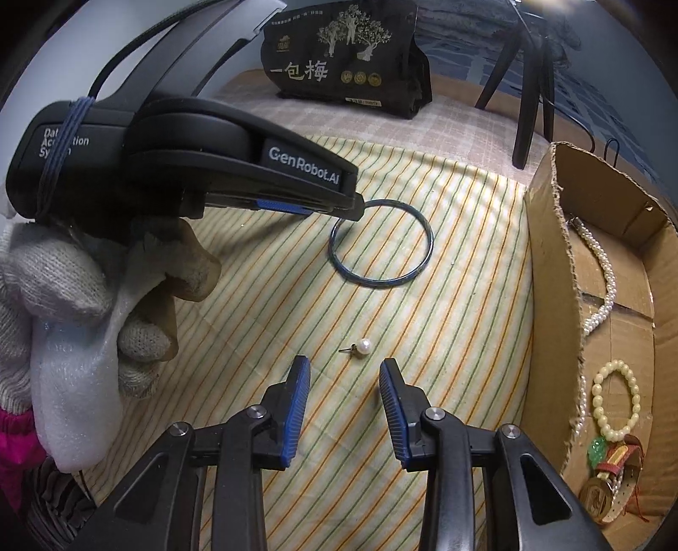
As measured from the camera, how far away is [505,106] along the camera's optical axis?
0.795 ft

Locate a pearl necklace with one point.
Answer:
(609, 281)

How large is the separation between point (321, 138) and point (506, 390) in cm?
25.9

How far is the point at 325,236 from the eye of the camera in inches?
7.01

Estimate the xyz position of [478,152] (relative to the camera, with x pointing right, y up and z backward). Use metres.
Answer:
(0.132, 0.137, -0.199)

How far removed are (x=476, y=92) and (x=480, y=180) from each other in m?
0.246

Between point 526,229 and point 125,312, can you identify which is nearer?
point 125,312

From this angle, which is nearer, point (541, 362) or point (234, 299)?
point (541, 362)

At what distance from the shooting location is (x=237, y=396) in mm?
141

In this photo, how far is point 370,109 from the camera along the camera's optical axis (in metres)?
0.251

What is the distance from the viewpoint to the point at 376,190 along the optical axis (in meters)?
0.189

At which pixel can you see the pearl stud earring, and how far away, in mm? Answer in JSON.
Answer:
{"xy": [363, 346], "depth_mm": 138}

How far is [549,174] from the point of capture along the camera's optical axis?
10.4 centimetres

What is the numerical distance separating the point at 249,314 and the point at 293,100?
0.313 meters

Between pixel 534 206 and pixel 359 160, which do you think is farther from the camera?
pixel 359 160

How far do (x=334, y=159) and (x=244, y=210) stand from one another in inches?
5.77

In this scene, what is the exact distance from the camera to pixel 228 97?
0.354 m

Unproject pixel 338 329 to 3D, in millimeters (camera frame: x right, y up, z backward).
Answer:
(-2, -20, -149)

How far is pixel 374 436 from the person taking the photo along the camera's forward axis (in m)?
0.121
